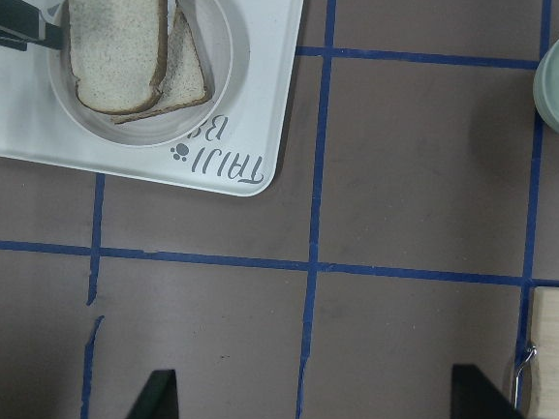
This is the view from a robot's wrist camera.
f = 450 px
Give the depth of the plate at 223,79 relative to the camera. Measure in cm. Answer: 50.1
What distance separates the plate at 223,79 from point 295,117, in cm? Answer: 9.1
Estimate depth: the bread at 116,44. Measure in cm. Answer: 46.0
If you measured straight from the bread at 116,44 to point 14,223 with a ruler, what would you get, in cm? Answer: 23.4
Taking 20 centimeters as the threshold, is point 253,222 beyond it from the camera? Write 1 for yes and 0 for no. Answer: 1
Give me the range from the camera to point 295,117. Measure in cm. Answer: 50.0
